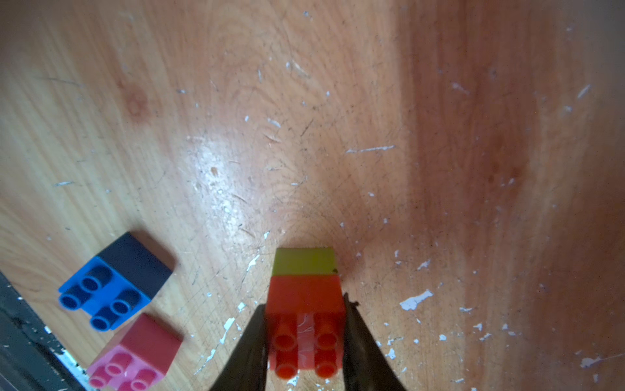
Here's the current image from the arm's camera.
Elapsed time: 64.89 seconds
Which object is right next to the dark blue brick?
The pinkish-red brick

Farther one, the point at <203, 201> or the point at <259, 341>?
The point at <203, 201>.

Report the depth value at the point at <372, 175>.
10.5 cm.

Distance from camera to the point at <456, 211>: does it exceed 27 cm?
No.

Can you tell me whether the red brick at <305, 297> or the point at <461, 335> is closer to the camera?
The red brick at <305, 297>.

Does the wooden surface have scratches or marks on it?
Yes, the wooden surface has many pale scratches and marks.

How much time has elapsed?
64.89 seconds

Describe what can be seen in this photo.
A gripper with dark fingers is positioned around a red brick, with a green brick visible just beyond it. A dark blue brick and a pinkish-red brick lie to the left. They are all on a worn wooden surface.

